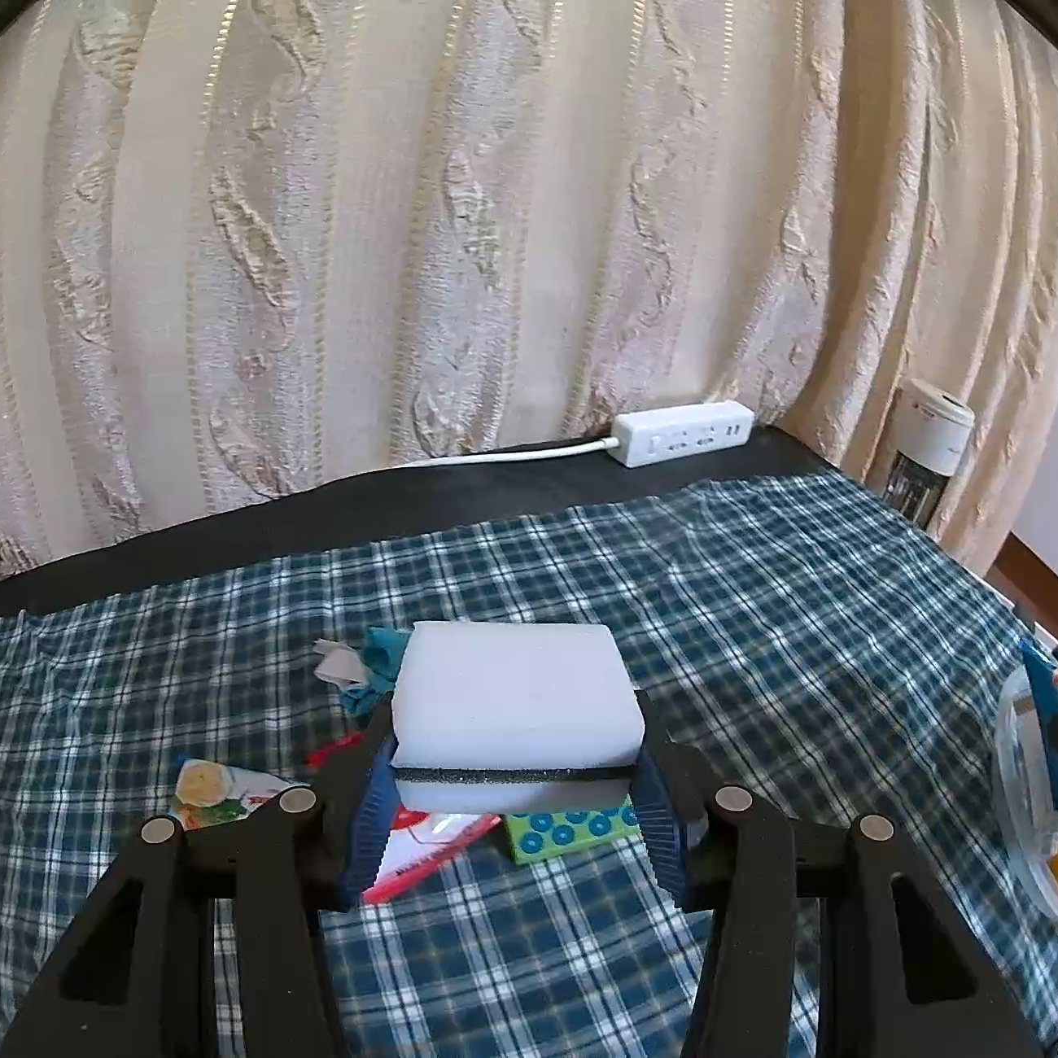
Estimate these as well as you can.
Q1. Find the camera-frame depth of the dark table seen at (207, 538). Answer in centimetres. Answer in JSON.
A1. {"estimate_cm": 35.8}

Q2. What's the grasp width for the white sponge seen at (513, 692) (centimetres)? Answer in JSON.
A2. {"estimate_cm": 5.2}

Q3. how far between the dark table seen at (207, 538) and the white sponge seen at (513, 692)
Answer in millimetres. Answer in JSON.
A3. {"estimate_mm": 366}

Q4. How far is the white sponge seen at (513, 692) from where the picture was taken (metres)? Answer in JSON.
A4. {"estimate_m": 0.103}

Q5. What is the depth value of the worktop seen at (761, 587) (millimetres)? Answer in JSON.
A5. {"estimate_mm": 336}

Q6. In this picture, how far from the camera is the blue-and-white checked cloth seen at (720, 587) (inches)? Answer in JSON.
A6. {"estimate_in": 13.2}

